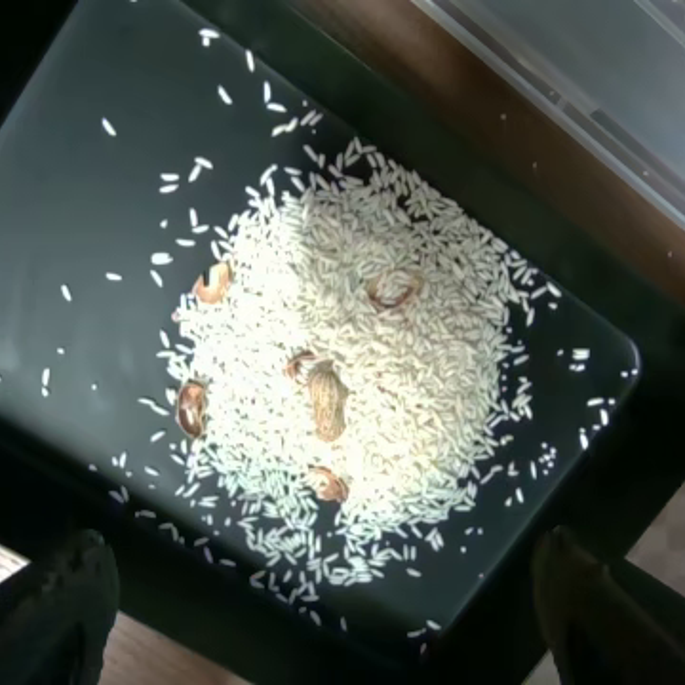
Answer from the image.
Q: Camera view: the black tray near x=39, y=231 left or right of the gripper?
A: Left
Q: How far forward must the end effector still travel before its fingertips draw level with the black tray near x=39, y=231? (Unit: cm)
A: 13.9 cm
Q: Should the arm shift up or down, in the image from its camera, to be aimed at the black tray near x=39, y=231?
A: Up
